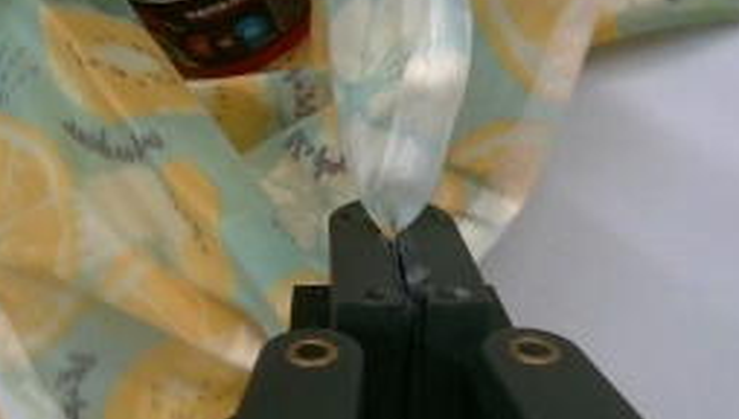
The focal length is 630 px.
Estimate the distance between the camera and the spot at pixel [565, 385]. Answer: 6.7cm
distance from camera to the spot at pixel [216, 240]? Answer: 14.2cm
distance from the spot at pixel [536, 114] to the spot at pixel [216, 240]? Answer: 7.7cm
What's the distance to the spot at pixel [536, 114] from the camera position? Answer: 14.3cm
